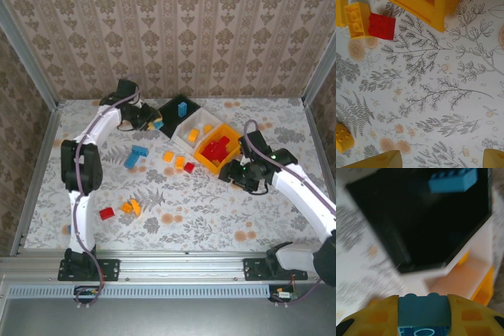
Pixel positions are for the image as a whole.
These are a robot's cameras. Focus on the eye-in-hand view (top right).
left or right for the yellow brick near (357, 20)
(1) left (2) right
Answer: 1
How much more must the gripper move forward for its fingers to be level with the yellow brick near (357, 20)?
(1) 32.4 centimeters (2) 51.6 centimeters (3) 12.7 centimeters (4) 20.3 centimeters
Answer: 4
